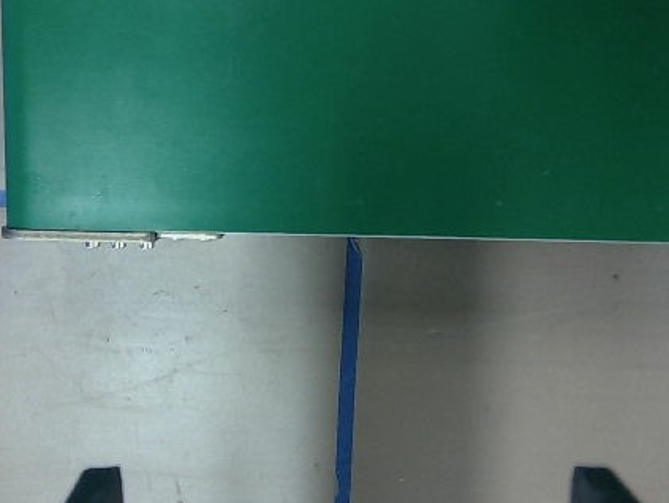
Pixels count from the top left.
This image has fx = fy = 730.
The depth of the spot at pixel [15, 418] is 0.458 m.
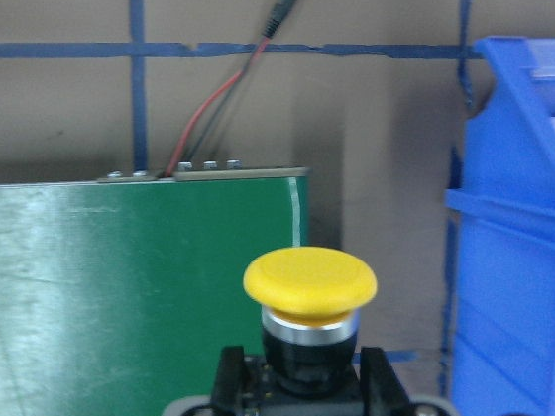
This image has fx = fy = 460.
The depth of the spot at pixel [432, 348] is 0.381 m.
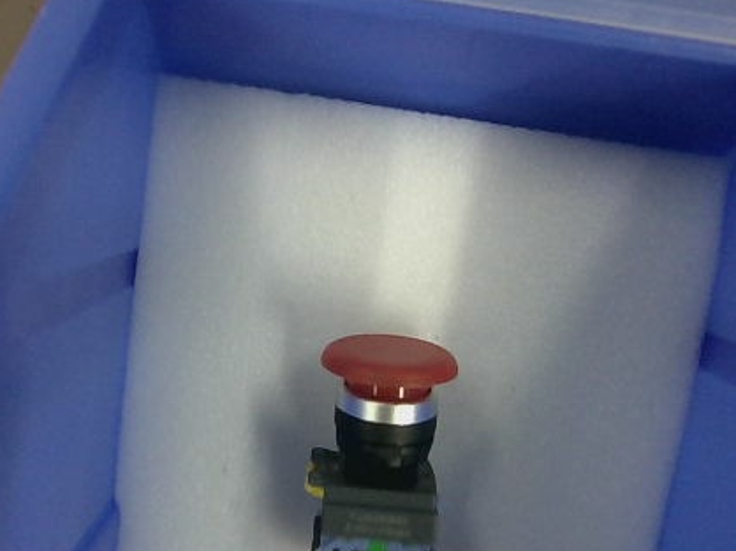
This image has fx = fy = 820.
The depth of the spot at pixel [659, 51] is 0.215 m.
